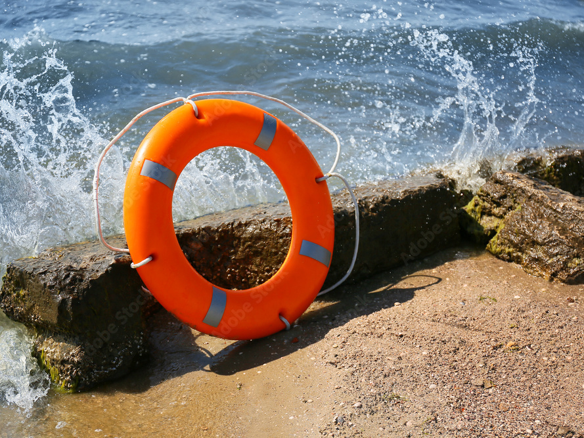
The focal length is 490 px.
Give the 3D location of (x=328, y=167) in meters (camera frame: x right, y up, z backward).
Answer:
(0.30, 0.43, -4.13)

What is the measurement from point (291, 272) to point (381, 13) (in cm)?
639

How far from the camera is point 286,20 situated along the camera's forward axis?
279 inches

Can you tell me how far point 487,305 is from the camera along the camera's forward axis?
2410mm

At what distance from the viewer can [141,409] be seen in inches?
82.0

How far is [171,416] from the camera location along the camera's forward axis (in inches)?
79.3

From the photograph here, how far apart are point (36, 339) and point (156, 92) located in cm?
349

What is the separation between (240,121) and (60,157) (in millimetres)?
2306

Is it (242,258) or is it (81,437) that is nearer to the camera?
(81,437)

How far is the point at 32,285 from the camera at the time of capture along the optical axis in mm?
2300

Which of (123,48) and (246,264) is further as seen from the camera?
(123,48)

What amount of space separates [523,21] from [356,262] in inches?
290

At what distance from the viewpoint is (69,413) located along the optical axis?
207 centimetres

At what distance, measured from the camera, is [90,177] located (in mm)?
3757

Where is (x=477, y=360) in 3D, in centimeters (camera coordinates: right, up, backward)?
(76, -58, -204)

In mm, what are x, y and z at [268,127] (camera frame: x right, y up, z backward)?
(-119, 463, -2475)

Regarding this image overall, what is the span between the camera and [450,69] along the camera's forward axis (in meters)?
6.39

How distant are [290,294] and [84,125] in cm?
313

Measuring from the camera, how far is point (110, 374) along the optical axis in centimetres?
227

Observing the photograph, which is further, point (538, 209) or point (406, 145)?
point (406, 145)

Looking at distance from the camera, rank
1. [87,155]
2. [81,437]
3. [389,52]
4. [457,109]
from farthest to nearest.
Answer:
[389,52] > [457,109] > [87,155] > [81,437]

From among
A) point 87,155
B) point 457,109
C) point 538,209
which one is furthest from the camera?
point 457,109

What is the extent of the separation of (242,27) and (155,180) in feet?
17.1
